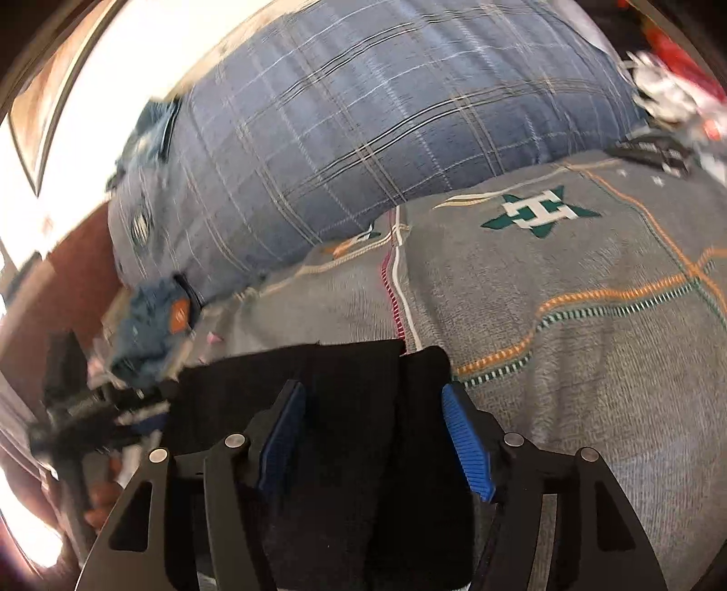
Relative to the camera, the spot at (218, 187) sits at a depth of 42.7 centimetres.
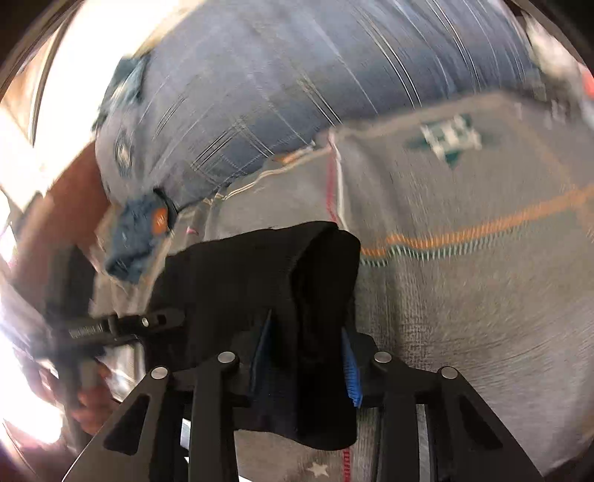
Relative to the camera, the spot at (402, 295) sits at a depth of 13.9 centimetres.
